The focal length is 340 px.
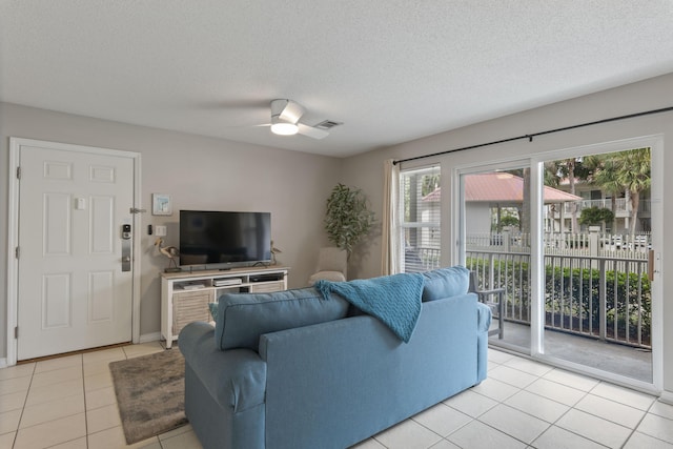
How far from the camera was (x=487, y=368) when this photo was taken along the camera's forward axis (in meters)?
3.02

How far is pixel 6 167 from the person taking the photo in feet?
10.5

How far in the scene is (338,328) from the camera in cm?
185

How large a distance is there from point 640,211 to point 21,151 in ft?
18.3

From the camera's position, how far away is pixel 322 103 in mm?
3197

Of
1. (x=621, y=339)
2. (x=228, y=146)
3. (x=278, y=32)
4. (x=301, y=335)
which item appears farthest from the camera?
(x=228, y=146)

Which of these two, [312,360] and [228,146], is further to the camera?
[228,146]

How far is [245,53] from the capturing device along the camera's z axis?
2279 mm

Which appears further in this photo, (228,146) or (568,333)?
(228,146)

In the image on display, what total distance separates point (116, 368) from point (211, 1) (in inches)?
123

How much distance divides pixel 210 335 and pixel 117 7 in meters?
1.86

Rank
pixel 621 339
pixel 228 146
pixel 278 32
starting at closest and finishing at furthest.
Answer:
1. pixel 278 32
2. pixel 621 339
3. pixel 228 146

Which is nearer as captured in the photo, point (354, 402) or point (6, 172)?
point (354, 402)

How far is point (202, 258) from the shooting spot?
13.3 feet

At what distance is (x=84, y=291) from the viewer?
3.56 meters

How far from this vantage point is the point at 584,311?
329 cm

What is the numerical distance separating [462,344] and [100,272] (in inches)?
146

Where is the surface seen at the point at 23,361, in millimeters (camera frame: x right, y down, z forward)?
(-3037, 1327, 3271)

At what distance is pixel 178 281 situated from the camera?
150 inches

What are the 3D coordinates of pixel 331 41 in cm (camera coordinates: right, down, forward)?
(-3, -116, 214)

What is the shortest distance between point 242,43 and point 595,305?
3.80m

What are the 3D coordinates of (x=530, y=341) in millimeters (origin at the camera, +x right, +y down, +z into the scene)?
(2000, 1203, 3475)

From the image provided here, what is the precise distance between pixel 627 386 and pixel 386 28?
3310 millimetres
